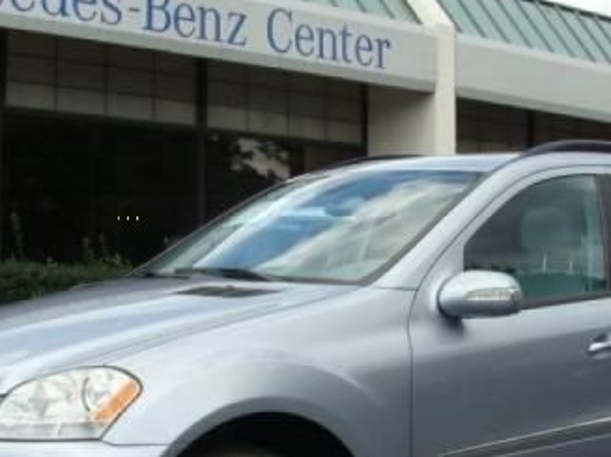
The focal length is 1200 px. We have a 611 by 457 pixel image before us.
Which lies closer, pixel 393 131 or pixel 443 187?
pixel 443 187

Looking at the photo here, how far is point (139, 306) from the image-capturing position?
4.12 m

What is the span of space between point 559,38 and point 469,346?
54.4 ft

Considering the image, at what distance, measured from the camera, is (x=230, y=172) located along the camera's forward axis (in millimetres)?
16350

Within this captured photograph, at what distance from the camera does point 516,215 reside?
467 cm

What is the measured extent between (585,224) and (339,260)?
3.70 feet

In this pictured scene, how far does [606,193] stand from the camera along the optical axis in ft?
16.5

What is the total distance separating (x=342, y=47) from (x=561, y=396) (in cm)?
1155

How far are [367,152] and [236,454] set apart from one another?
1425 centimetres

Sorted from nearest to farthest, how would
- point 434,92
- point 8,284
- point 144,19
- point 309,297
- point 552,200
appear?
point 309,297
point 552,200
point 8,284
point 144,19
point 434,92

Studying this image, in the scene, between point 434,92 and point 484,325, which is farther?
point 434,92

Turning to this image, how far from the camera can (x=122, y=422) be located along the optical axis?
11.6 ft

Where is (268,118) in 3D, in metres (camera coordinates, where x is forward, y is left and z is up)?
(16.77, 0.51, 1.52)

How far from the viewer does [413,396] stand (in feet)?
13.3

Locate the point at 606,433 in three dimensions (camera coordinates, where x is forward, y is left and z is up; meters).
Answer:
(4.55, -1.15, -0.79)

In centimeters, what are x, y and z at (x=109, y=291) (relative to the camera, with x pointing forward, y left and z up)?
(455, 74, -24)

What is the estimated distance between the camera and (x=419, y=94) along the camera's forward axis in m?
17.0

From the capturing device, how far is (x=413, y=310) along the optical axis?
4.16 m

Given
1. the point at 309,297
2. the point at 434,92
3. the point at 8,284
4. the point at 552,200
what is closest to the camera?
the point at 309,297

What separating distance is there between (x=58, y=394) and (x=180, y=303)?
652 mm

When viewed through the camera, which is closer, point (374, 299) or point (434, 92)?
point (374, 299)

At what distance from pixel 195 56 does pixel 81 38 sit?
1782 millimetres

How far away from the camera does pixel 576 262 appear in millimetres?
4797
